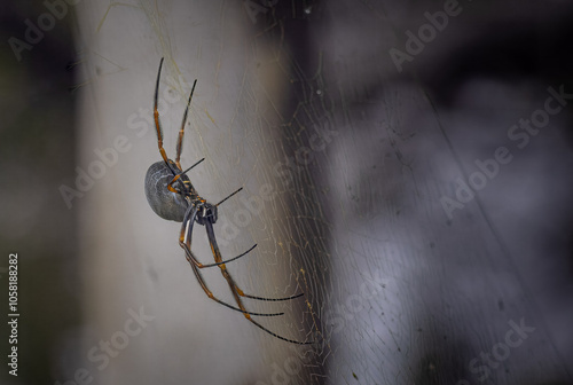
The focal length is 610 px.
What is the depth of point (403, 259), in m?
0.218
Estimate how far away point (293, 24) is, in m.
0.206
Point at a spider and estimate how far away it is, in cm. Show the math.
Pixel: (191, 211)
Edge pixels: (159, 62), (288, 342)
Span in the image = √((288 − 159)² + (342 − 62)²) = 308 px
True span ≈ 9.8 cm
Distance = focal length × true span / span in the image = 610 × 9.8 / 308 = 19.4 cm
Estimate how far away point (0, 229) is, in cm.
25.3
